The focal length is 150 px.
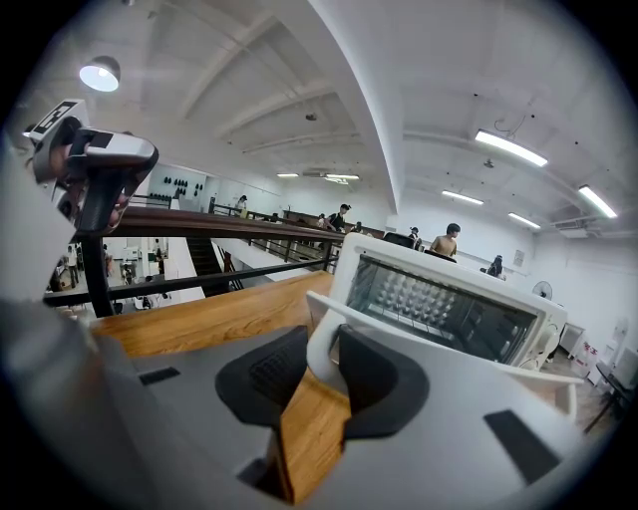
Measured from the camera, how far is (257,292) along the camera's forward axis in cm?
48.2

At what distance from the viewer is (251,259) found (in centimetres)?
354.3

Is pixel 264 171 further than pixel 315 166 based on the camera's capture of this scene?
Yes

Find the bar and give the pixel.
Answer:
(322,335)

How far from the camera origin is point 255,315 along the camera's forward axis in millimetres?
367

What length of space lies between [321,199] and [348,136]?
287.8cm

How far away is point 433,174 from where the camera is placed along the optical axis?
11.198ft

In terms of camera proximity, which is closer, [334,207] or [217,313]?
[217,313]

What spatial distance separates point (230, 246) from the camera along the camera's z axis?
415.2 centimetres

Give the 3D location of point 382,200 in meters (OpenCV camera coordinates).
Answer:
(2.078, -1.848, 4.942)

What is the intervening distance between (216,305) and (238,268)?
14.564ft

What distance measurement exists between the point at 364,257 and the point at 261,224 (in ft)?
1.70

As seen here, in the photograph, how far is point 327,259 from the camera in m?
1.24

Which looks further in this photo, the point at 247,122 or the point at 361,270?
the point at 247,122

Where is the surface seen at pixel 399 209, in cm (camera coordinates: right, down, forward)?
(257.5, -147.7, 468.7)

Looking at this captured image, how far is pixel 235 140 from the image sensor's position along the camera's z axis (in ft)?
13.75

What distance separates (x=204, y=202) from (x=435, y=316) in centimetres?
734.7

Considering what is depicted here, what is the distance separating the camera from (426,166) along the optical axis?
3236 millimetres
